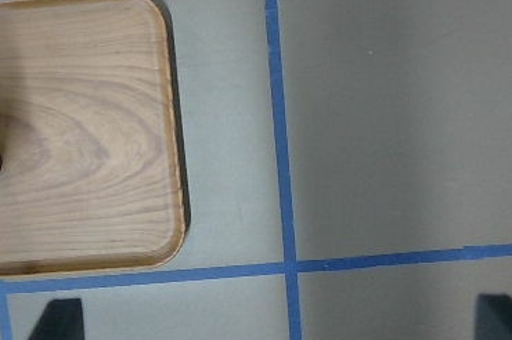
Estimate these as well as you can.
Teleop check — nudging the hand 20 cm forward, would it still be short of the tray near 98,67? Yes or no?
yes

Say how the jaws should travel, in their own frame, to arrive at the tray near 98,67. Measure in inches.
Go 4.4 in left, 1.3 in up and 13.7 in forward.

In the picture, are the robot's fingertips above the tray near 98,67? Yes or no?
No.

